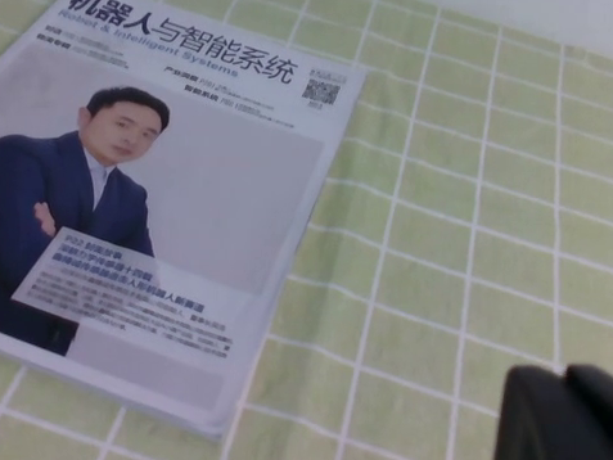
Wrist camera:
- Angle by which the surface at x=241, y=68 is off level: 0°
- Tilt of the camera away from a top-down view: 42°
